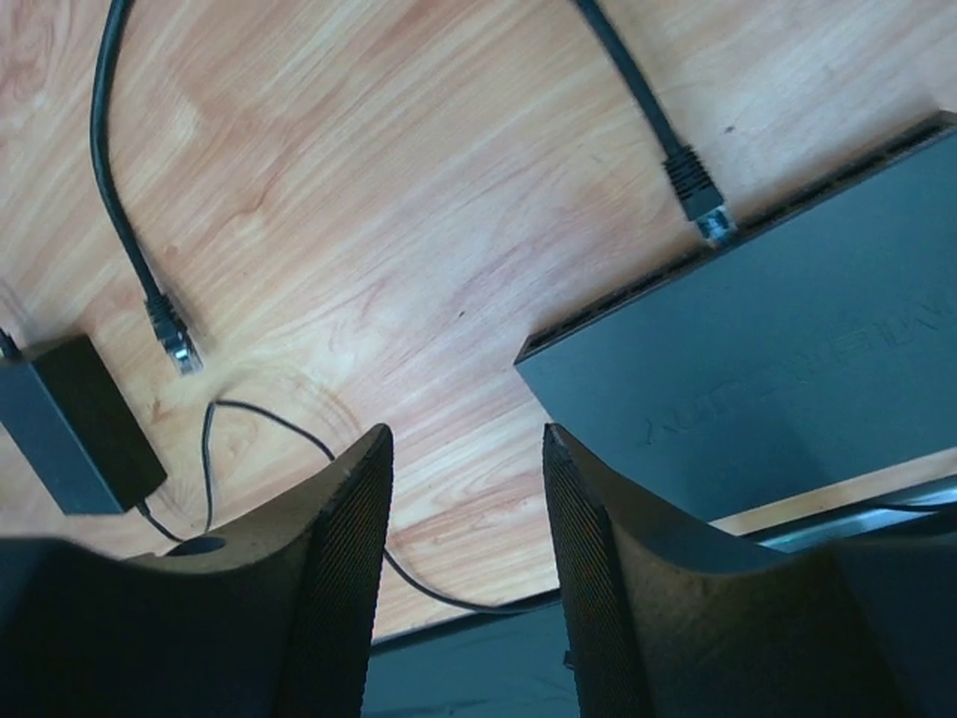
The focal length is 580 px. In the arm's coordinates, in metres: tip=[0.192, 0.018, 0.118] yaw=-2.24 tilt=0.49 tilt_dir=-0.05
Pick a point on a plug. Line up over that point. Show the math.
Plug: pixel (691, 177)
Going straight down, the gripper lands at: (546, 292)
Offset right in the picture ≈ 0.049 m
Offset up in the picture ≈ 0.053 m
Picture right, in the arm's axes = (cos(yaw), sin(yaw)) = (cos(-2.24), sin(-2.24)) = (-0.620, -0.784)
Picture up, in the arm's axes = (-sin(yaw), cos(yaw)) = (0.784, -0.620)
Move = offset right × picture right + offset up × picture up = 0.049 × (-0.620, -0.784) + 0.053 × (0.784, -0.620) = (0.011, -0.071) m
Target = tip + move = (0.192, 0.018) + (0.011, -0.071) = (0.203, -0.053) m
Length of the move = √(0.011² + (-0.071)²) = 0.072 m
Lined up before moving (within 0.02 m)? 0.072 ≥ 0.02, so no
